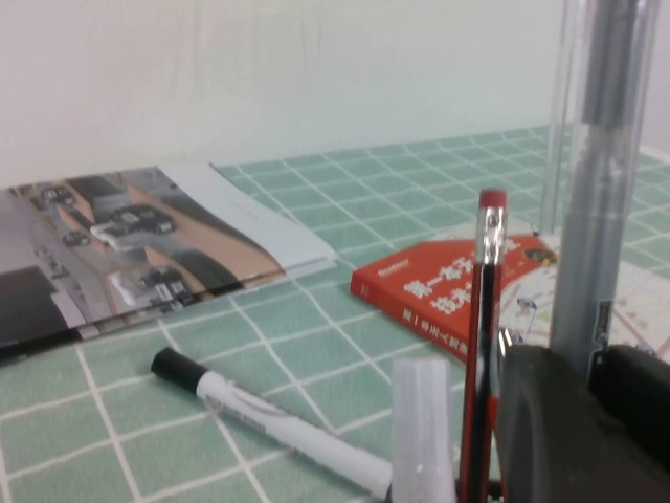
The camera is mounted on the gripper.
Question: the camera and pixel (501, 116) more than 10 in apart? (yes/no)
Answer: yes

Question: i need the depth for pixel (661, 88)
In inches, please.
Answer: 30.2 in

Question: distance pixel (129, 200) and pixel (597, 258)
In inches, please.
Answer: 17.9 in

